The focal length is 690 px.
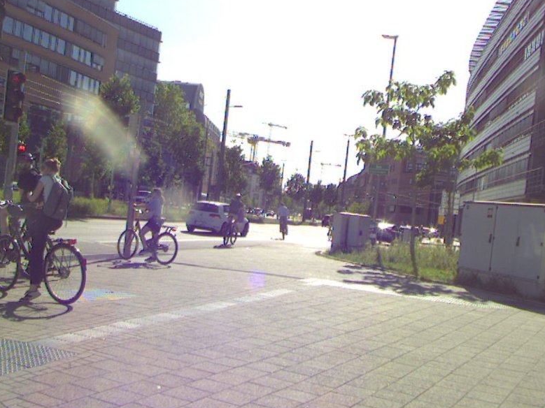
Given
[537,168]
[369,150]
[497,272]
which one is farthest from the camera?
[537,168]

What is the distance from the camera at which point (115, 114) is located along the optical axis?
107ft

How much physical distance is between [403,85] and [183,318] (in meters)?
14.7

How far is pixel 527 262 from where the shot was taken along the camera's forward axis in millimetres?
14447

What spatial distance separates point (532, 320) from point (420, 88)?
12.4 metres

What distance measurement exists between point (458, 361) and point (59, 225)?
4851 mm

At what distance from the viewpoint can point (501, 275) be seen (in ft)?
49.5

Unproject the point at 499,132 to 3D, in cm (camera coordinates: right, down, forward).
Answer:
(2183, -658, 6708)

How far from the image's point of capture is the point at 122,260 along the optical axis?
49.4 feet

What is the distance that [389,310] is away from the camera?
10.6 m

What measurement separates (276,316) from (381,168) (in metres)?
20.2

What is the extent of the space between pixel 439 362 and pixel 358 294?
5.27 metres

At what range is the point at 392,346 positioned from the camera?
25.3ft

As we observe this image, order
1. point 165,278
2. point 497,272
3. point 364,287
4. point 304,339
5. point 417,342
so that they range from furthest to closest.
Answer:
point 497,272 > point 364,287 > point 165,278 > point 417,342 > point 304,339

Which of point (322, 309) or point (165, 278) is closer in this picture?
point (322, 309)

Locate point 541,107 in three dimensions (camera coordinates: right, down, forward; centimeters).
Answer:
(2017, -699, 5256)

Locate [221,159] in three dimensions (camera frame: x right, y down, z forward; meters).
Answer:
(-3.92, -3.27, 52.97)

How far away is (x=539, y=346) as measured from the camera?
28.5 feet

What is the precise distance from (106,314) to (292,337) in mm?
2151

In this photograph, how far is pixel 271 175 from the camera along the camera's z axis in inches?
2604

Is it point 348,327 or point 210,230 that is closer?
point 348,327

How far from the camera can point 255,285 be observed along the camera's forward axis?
1207 cm

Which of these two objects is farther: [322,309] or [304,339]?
[322,309]
